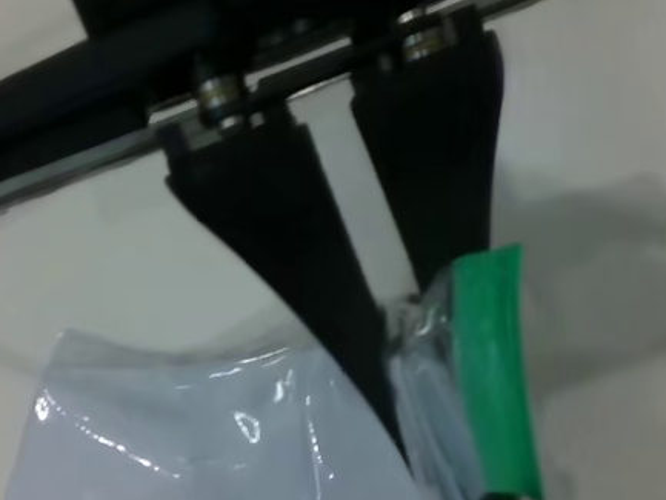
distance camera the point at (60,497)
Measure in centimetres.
26.6

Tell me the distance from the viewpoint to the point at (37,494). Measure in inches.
10.6

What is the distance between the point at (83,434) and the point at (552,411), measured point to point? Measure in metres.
0.135

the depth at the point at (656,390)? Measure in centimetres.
24.3

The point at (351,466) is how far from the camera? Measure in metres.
0.251

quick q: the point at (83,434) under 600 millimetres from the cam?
yes

